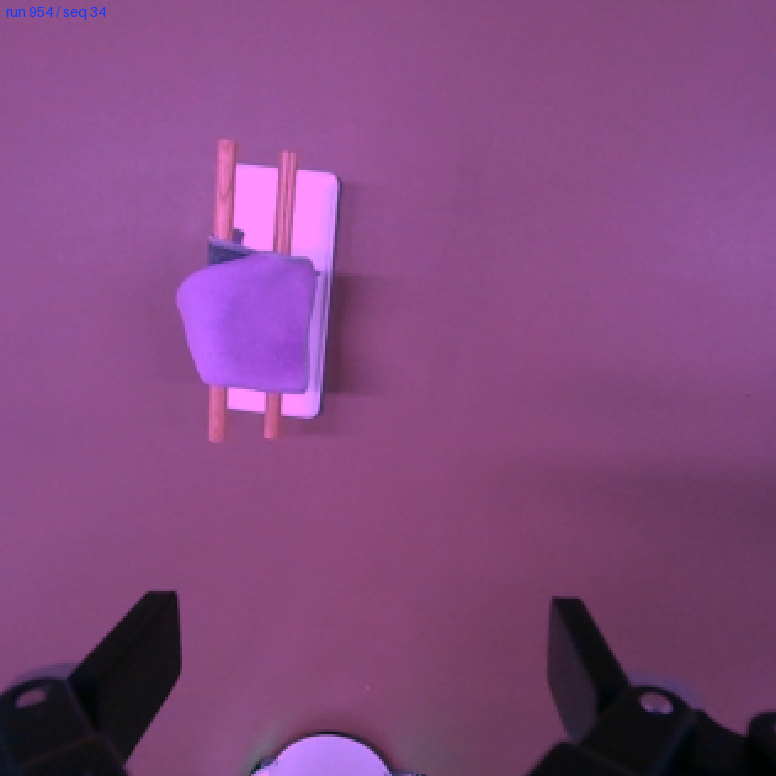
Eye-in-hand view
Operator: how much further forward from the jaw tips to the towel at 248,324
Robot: 347 millimeters
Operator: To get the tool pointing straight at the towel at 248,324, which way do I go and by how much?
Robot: Left by 117 millimeters and up by 89 millimeters
